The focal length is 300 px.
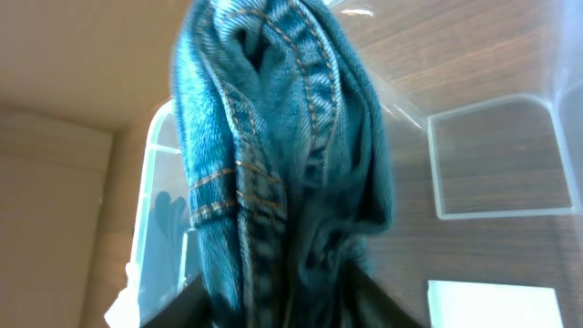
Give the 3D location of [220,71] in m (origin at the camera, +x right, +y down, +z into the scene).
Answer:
(-0.018, -0.025, 0.080)

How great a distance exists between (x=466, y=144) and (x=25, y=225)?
89.7cm

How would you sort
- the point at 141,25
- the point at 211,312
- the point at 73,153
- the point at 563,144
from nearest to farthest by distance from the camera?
1. the point at 211,312
2. the point at 563,144
3. the point at 141,25
4. the point at 73,153

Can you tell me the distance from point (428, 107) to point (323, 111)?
0.590 ft

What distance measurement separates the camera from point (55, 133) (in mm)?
744

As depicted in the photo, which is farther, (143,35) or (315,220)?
(143,35)

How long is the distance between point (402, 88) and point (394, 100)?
0.011 metres

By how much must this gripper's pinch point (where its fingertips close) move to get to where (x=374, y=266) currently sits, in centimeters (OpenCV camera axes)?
(6.8, 4.7, 13.7)

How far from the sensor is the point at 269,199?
75 mm

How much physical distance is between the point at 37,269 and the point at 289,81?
88.9 cm

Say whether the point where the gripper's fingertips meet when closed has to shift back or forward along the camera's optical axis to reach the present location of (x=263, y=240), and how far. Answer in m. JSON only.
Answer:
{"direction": "back", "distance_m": 0.022}

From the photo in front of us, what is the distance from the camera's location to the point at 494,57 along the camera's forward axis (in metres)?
0.204

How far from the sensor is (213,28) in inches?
3.29

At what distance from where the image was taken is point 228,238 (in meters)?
0.070

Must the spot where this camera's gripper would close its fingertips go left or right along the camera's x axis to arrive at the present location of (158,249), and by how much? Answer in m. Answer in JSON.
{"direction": "left", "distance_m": 0.102}

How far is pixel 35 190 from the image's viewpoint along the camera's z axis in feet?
2.317

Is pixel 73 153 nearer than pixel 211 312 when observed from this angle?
No

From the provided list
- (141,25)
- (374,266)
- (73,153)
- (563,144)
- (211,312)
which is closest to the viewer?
(211,312)

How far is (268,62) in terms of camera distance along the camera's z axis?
0.285 feet

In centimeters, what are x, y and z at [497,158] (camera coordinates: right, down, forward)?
(13.6, -0.3, 19.0)

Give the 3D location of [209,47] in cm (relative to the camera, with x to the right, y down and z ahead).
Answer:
(-2.2, -3.2, 8.2)

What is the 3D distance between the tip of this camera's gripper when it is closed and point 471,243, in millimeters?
154

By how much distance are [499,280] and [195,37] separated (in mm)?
209

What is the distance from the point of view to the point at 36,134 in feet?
2.362

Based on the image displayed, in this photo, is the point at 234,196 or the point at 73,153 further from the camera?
the point at 73,153

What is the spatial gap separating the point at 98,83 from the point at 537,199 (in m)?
0.667

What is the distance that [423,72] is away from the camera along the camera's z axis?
23.8 centimetres
